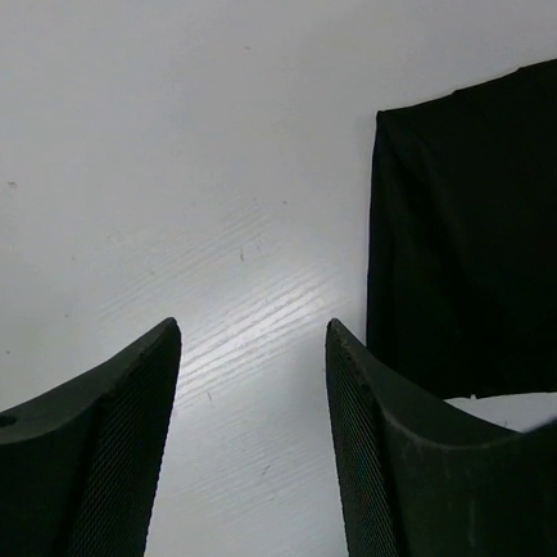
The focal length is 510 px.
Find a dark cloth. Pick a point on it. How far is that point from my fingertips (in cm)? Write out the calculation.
Where the fingertips would meet: at (248, 325), depth ≈ 14.9 cm
Dark cloth: at (524, 216), depth ≈ 33.6 cm
Forward = object depth − fingertip depth = 33.6 − 14.9 = 18.7 cm
Right of the fingertips ≈ 17.7 cm
Down from the fingertips ≈ -5.2 cm
Straight-line distance = √(forward² + right² + down²) = √(18.7² + 17.7² + (-5.2)²) = 26.3 cm
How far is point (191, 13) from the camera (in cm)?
39.4
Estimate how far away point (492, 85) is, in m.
0.355
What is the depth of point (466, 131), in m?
0.346
